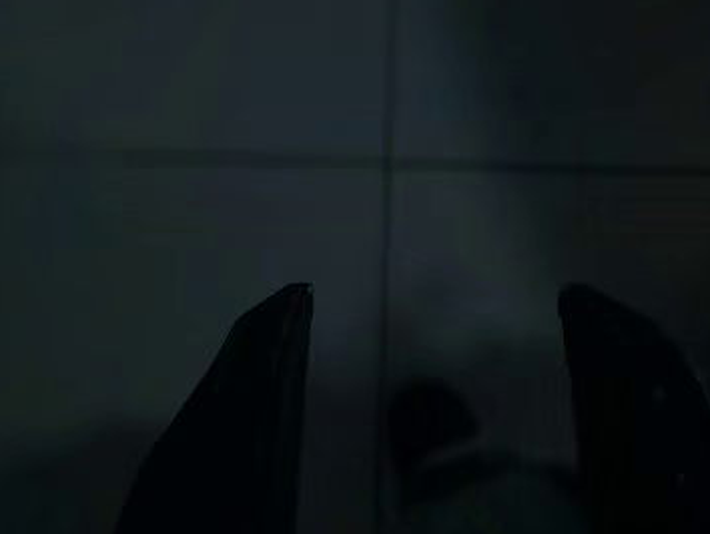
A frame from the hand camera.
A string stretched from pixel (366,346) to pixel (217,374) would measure 53.8cm.
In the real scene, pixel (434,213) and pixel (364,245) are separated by 5.9cm, point to point.
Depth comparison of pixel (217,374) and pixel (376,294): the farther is pixel (376,294).
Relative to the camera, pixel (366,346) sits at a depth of 62.3cm.
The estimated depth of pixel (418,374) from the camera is 61.8cm.
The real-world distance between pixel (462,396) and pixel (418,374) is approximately 3.7cm.
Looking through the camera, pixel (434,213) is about 62.3cm away.
